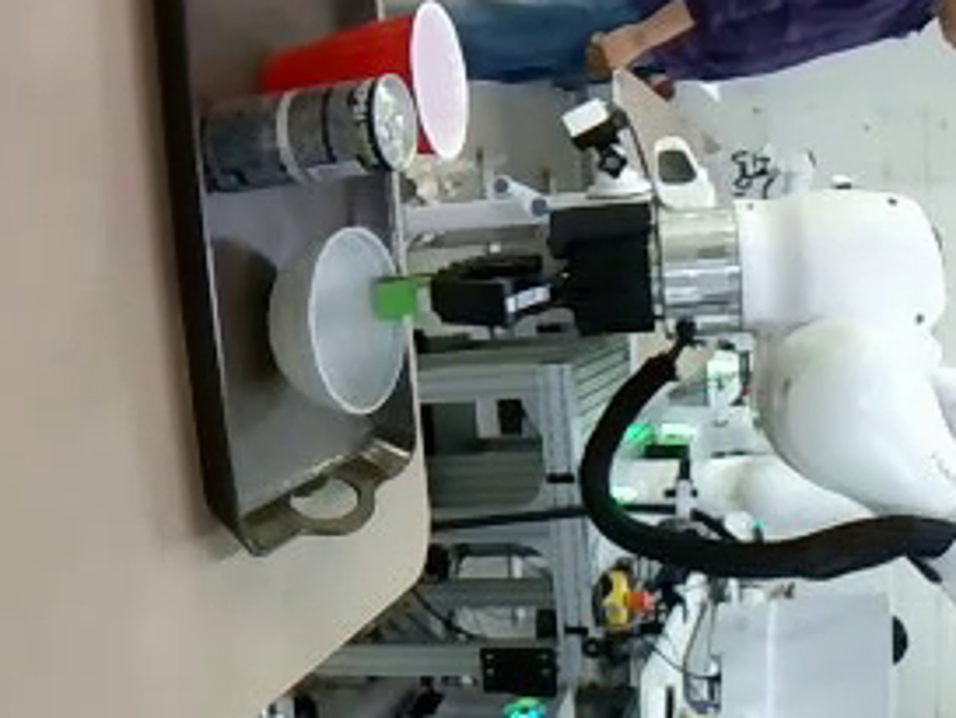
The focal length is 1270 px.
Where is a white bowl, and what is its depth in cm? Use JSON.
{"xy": [337, 351], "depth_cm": 77.2}
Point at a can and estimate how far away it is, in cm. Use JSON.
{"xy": [337, 131], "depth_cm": 63.0}
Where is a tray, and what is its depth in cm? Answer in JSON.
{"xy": [292, 471], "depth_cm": 79.5}
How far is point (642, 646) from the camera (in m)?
2.177
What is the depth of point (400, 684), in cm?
282.9
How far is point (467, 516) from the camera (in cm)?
242.4
